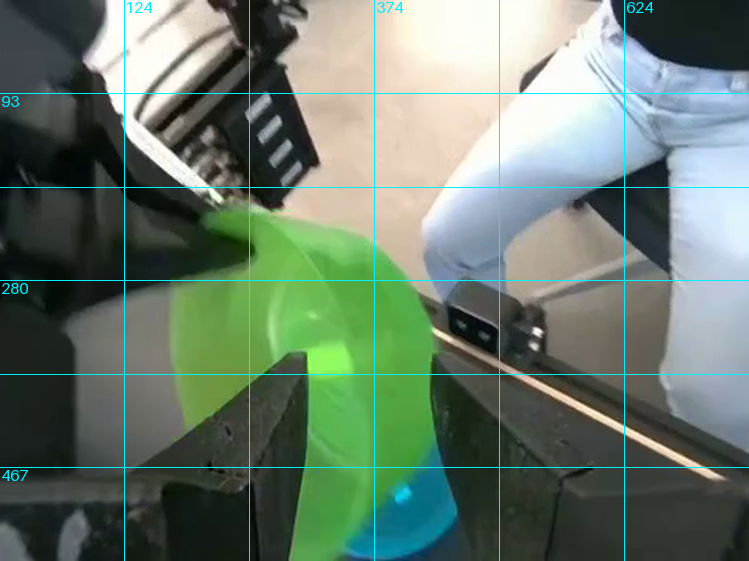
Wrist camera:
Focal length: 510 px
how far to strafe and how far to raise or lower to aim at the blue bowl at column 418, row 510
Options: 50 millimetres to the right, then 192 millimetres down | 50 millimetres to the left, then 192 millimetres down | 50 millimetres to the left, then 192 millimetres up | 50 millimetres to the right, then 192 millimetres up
50 millimetres to the right, then 192 millimetres down
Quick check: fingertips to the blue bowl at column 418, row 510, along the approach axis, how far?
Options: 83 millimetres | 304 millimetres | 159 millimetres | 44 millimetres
159 millimetres
